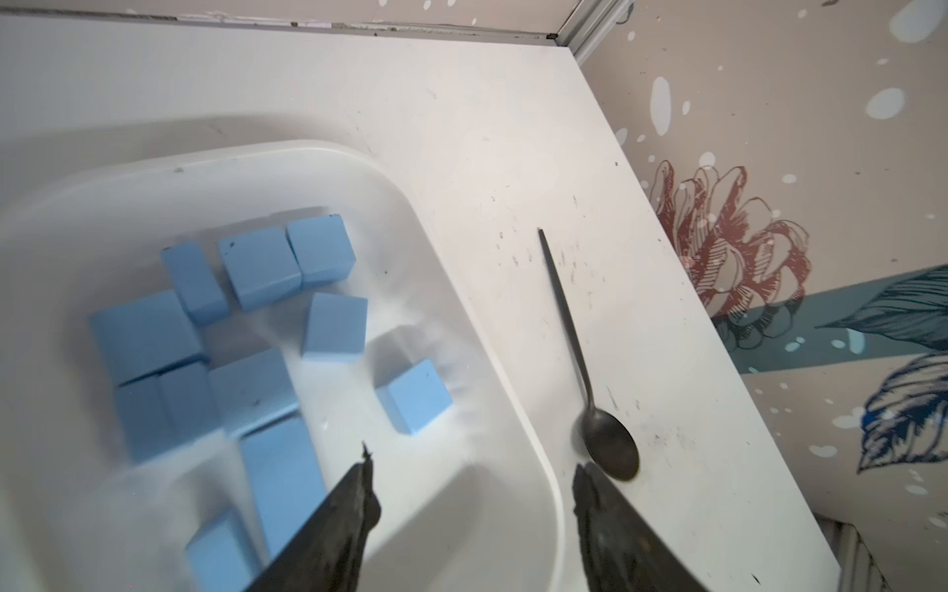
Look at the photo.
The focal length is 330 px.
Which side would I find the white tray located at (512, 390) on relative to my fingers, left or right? Easy: right.
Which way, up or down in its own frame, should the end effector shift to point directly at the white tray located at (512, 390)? Move down.
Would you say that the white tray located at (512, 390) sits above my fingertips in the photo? Yes.
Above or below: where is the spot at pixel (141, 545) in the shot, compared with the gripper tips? In the shot, the spot at pixel (141, 545) is below the gripper tips.
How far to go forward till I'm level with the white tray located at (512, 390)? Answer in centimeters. Approximately 7.5 cm.
